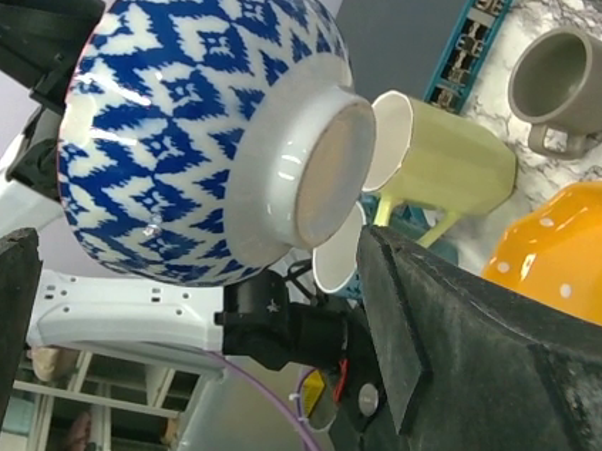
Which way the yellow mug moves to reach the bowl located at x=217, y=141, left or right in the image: left.
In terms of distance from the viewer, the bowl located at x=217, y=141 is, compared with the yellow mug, closer.
